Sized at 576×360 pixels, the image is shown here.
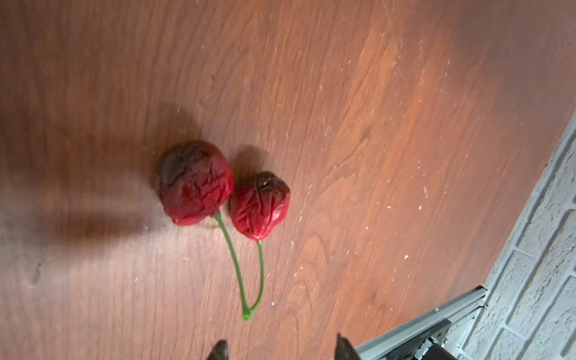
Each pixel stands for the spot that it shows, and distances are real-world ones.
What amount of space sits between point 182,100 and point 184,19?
0.03 meters

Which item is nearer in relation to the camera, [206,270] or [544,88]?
[206,270]

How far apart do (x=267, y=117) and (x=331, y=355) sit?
239mm

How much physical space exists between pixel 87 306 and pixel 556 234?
784 millimetres

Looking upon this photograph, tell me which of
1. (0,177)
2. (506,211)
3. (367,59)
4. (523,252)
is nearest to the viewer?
(0,177)

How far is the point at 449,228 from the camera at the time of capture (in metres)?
0.34

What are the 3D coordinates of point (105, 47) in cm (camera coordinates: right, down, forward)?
(-6.0, -4.0, 9.0)

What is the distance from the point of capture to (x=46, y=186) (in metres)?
0.09

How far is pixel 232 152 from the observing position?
0.13m

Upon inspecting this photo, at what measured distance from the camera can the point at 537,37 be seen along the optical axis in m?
0.31

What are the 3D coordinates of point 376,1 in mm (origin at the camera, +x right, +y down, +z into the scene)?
(49, -91, 155)

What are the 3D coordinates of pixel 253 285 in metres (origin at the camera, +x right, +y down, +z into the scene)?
(-0.022, 0.063, 0.165)

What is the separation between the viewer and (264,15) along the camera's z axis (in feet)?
0.39

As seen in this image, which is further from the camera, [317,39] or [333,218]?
[333,218]

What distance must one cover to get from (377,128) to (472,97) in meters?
0.14

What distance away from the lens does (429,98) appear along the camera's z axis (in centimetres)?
21.9

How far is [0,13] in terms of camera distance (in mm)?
75

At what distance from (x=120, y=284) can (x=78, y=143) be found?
0.195ft

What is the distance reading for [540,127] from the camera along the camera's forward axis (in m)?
0.44

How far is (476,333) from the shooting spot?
2.099 feet

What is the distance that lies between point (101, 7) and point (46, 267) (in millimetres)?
88

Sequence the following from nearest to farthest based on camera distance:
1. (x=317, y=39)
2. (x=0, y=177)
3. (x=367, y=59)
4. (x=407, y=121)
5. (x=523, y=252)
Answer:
(x=0, y=177) → (x=317, y=39) → (x=367, y=59) → (x=407, y=121) → (x=523, y=252)
